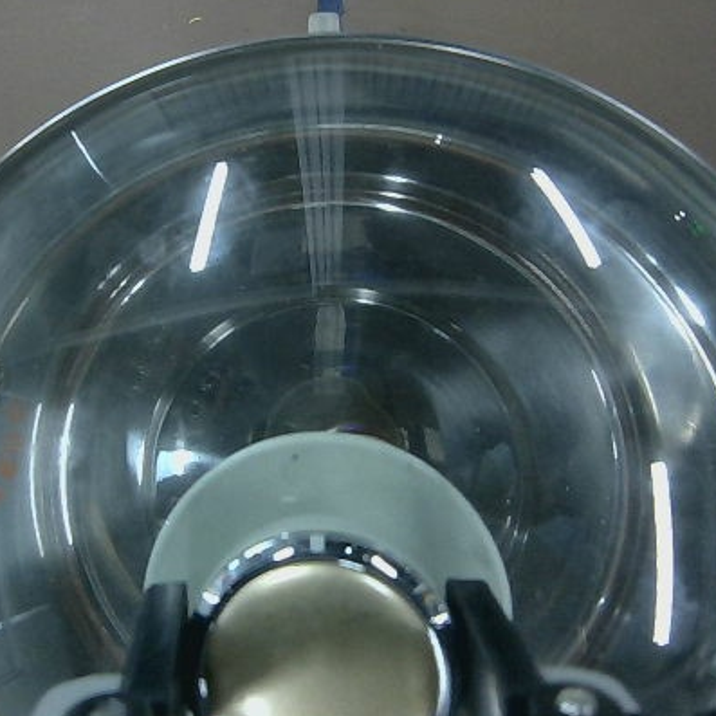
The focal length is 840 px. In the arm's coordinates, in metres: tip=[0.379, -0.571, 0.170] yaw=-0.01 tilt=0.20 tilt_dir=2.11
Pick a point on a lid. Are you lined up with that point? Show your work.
Lid: at (350, 235)
Where the gripper would land: (314, 628)
Offset right in the image ~ 0.010 m
Offset up in the image ~ 0.089 m
Image right, in the arm's axes = (cos(yaw), sin(yaw)) = (cos(-0.01), sin(-0.01)) = (1.000, -0.010)
Image up, in the arm's axes = (-sin(yaw), cos(yaw)) = (0.010, 1.000)
Move = offset right * image right + offset up * image up = 0.010 * (1.000, -0.010) + 0.089 * (0.010, 1.000) = (0.011, 0.089) m
Goal = tip + move = (0.379, -0.571) + (0.011, 0.089) = (0.390, -0.482) m
Length of the move = sqrt(0.011**2 + 0.089**2) = 0.090 m
Lined up (within 0.02 m)? 0.090 >= 0.02, so no
